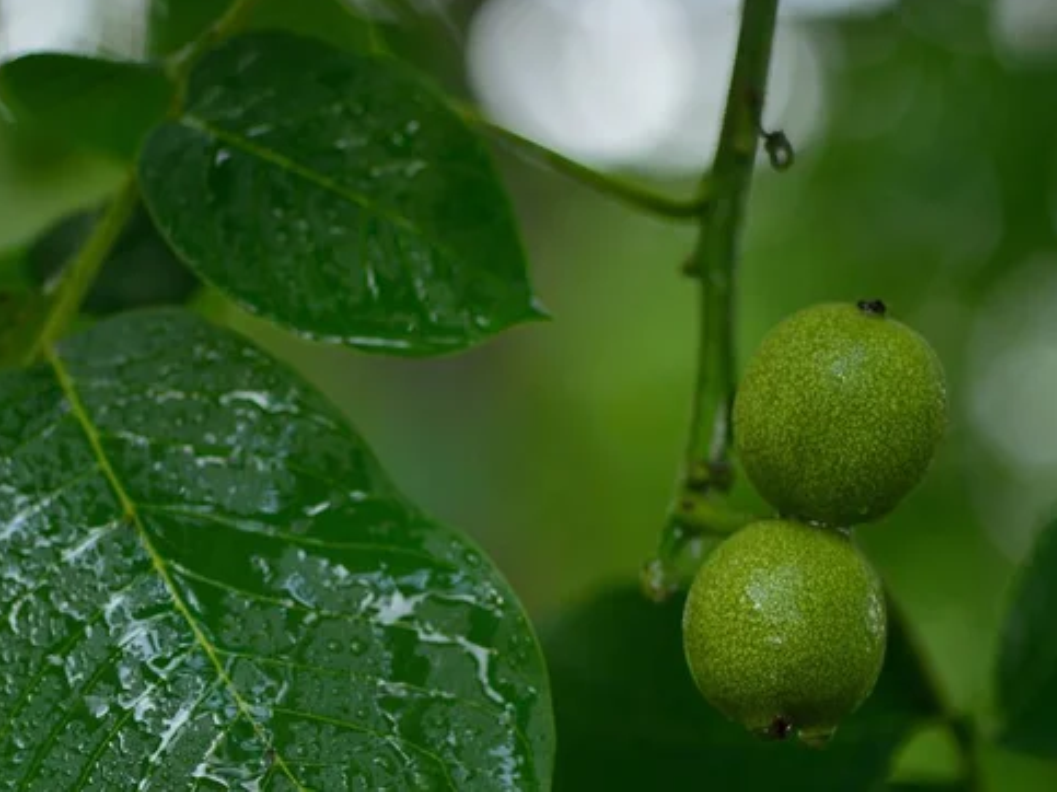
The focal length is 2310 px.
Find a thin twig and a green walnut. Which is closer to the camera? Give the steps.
Thin twig: pixel (585, 173), depth ~ 48.0 cm
Green walnut: pixel (839, 414), depth ~ 41.0 cm
Comparison: 41.0 < 48.0
Closer: green walnut
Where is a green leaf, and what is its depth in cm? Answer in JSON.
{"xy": [335, 200], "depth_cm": 45.5}
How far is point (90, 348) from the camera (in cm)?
44.0
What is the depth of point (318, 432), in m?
0.422
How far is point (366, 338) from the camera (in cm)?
43.2
